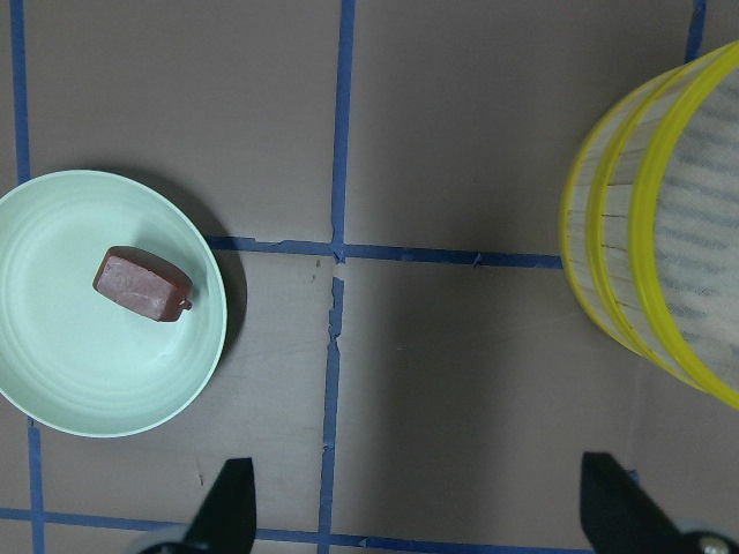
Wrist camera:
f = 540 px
Query: Along the line the hand is pointing, how far ahead of the fingertips does the bun located at [142, 284] lie (m)? Leave out the unit.
Result: 0.213
Query: In which direction and by how much should the end effector translate sideways to align with the bun located at [142, 284] (m)? Leave out the unit. Positive means right.
Result: -0.173
Query: To get the bun located at [142, 284] straight ahead of the gripper, up or down in its camera view?
Result: up
